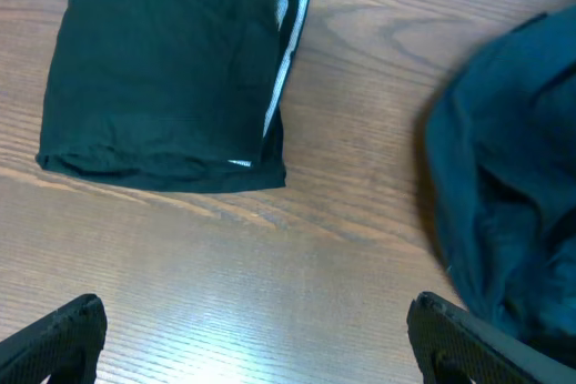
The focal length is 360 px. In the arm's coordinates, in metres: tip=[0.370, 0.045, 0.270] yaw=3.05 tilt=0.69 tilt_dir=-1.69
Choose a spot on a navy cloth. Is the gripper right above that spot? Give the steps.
Navy cloth: at (518, 127)
Where the gripper would land: (251, 281)
Gap right in the image ≈ 0.287 m
Gap up in the image ≈ 0.164 m
Image right, in the arm's axes = (cos(yaw), sin(yaw)) = (cos(3.05), sin(3.05)) = (-0.996, 0.091)
Image up, in the arm's axes = (-sin(yaw), cos(yaw)) = (-0.091, -0.996)
Move = gap right * image right + gap up * image up = 0.287 * (-0.996, 0.091) + 0.164 * (-0.091, -0.996) = (-0.301, -0.137) m
New position = tip + move = (0.370, 0.045) + (-0.301, -0.137) = (0.069, -0.092) m
Distance to move = sqrt((-0.301)^2 + (-0.137)^2) = 0.331 m
Lined up (within 0.02 m)? 0.331 >= 0.02, so no
